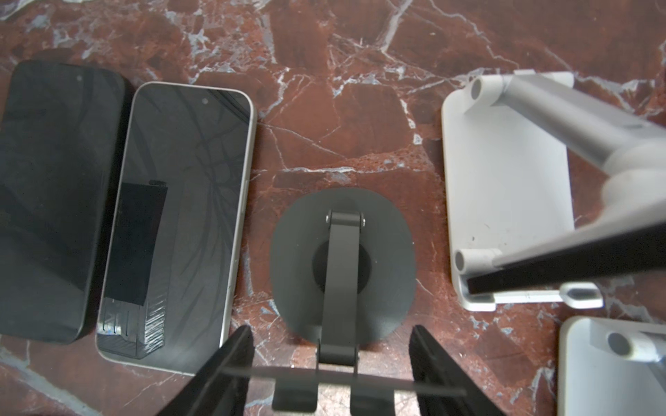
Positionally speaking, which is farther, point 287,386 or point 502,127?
point 502,127

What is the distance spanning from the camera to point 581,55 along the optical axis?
0.138 metres

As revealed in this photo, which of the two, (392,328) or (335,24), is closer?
(392,328)

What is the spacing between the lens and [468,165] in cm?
12.7

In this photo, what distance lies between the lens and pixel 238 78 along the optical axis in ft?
0.467

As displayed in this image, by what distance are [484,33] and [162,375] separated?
0.266 m

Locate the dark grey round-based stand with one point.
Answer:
[296,259]

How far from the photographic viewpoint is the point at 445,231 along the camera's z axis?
0.434 feet

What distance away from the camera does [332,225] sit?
0.110 m

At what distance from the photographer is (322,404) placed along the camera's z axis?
12.7 centimetres

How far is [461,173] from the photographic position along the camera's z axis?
127 mm

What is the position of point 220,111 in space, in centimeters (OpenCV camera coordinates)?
(-6.2, -5.0, 13.1)

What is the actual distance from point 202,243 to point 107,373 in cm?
9.0

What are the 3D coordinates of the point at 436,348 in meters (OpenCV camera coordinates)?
(0.035, 0.044, 0.078)

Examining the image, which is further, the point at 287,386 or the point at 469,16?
the point at 469,16

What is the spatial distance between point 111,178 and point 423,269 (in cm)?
18.2

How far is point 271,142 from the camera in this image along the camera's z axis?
139mm

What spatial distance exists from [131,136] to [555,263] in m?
0.194
